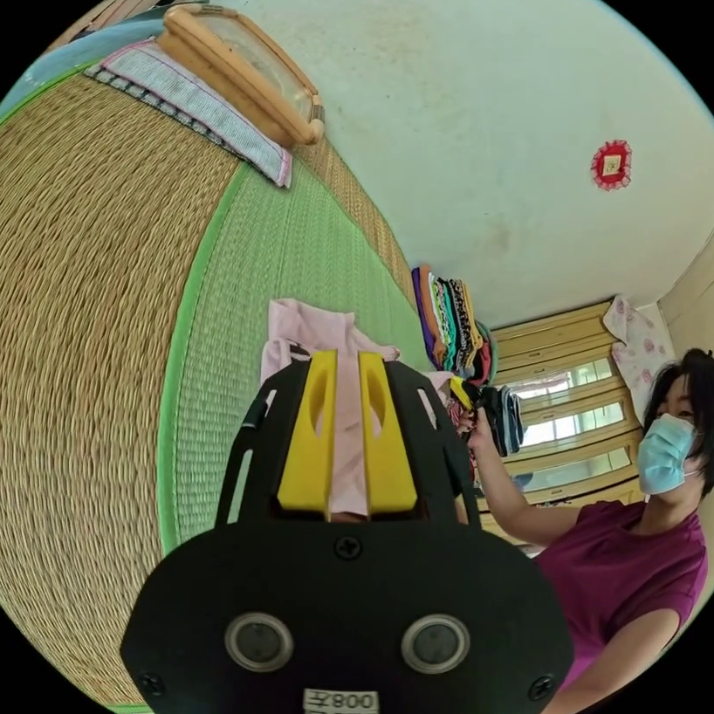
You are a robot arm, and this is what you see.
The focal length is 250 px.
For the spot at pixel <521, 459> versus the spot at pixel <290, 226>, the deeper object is the spot at pixel <521, 459>.
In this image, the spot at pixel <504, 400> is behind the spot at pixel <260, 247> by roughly one hundred thirty-eight centimetres.
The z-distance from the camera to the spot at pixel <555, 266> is one hundred forty centimetres.
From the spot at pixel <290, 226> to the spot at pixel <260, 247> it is eleven centimetres.
